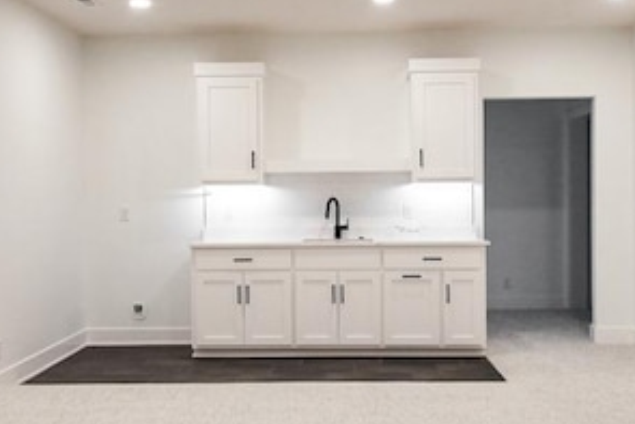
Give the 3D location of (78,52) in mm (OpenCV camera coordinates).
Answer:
(-2062, -1378, 6058)

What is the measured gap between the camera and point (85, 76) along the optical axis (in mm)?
6140

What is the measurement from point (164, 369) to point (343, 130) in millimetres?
2472

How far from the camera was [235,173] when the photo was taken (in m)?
5.76

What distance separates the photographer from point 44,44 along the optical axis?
5355 mm

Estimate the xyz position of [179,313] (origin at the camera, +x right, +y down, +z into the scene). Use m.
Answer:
(-1.20, 0.89, 6.12)

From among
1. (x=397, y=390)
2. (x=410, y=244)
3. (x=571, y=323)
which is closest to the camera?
(x=397, y=390)

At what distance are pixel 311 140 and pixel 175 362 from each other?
2174mm

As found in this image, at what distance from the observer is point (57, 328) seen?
18.2 feet

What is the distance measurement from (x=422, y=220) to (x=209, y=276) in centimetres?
188

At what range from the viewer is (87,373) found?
509cm

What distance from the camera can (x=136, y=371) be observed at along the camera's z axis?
16.9 ft

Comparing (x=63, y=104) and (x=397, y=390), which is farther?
(x=63, y=104)

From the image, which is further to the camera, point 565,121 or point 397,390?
point 565,121

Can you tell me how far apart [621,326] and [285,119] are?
338 cm

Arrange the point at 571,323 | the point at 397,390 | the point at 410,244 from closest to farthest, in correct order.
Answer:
the point at 397,390
the point at 410,244
the point at 571,323

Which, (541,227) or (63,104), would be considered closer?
(63,104)

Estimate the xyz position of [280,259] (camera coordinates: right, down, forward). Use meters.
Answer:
(-0.28, 0.37, 5.48)

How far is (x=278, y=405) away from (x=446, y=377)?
4.20 feet

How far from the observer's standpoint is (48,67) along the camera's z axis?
5.43 meters

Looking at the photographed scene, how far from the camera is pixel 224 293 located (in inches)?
217

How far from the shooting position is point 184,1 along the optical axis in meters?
5.05

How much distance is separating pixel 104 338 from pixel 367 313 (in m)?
2.37
